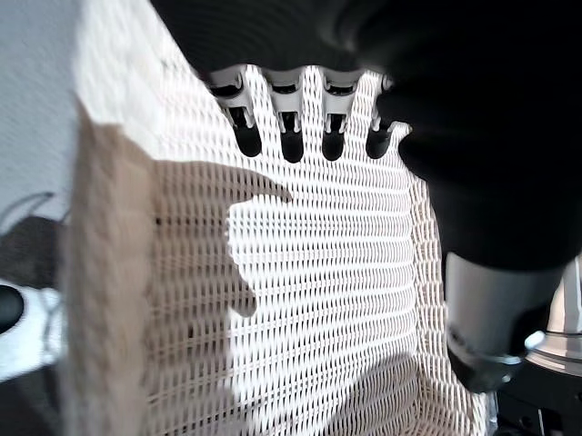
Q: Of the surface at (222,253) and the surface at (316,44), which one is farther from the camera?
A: the surface at (222,253)
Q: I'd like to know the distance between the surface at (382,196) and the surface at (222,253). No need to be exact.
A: 7 inches
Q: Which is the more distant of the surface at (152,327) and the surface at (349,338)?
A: the surface at (349,338)
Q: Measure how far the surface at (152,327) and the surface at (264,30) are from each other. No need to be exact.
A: 6 inches
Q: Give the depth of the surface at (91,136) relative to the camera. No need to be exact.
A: 4 inches
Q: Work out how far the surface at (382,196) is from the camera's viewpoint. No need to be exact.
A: 12 inches
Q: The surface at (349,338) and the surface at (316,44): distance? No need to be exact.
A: 10 inches
